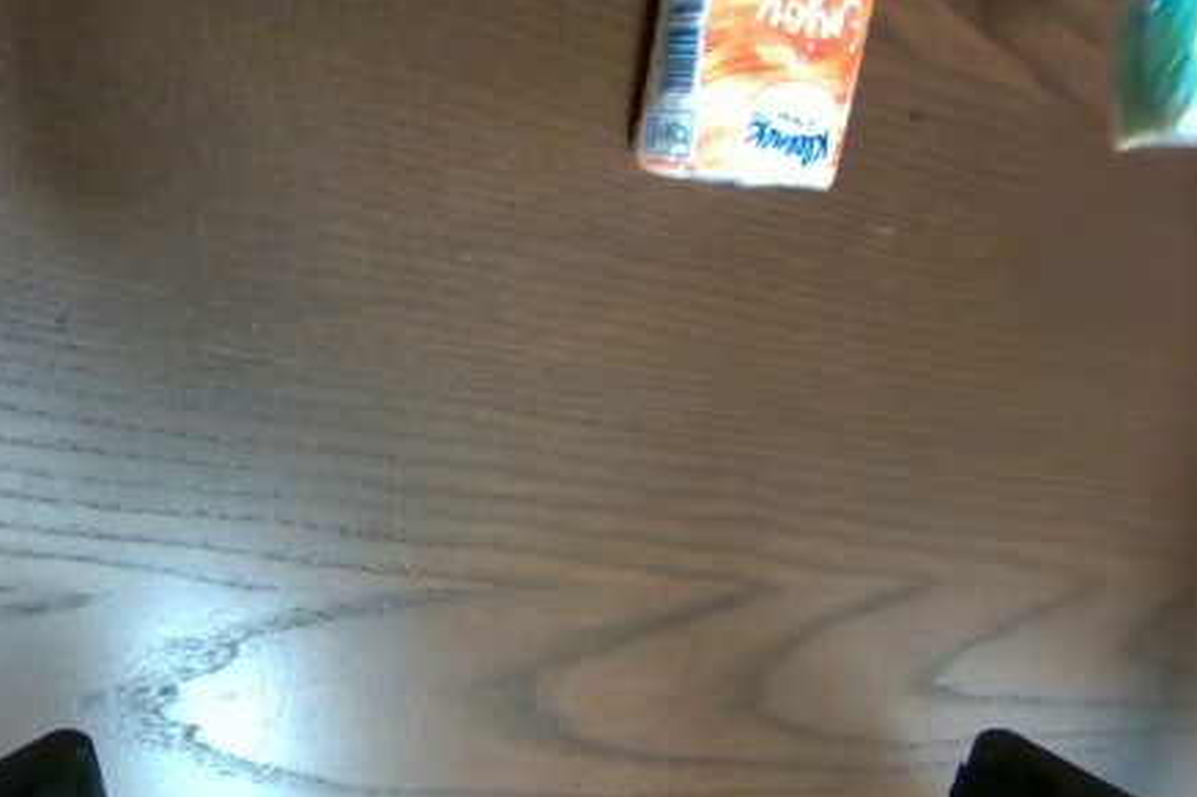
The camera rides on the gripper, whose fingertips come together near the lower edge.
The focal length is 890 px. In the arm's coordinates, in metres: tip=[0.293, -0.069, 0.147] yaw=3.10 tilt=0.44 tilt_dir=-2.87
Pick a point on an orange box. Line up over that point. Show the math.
Orange box: at (762, 31)
Spot straight below the gripper: (268, 414)
Offset right in the image ~ 0.122 m
Offset up in the image ~ 0.096 m
Image right, in the arm's axes = (cos(yaw), sin(yaw)) = (cos(3.10), sin(3.10)) = (-0.999, 0.042)
Image up, in the arm's axes = (-sin(yaw), cos(yaw)) = (-0.042, -0.999)
Move = offset right * image right + offset up * image up = 0.122 * (-0.999, 0.042) + 0.096 * (-0.042, -0.999) = (-0.126, -0.091) m
New position = tip + move = (0.293, -0.069) + (-0.126, -0.091) = (0.167, -0.160) m
Distance to move = sqrt((-0.126)**2 + (-0.091)**2) = 0.155 m
Lined up before moving (within 0.02 m)? 0.155 >= 0.02, so no
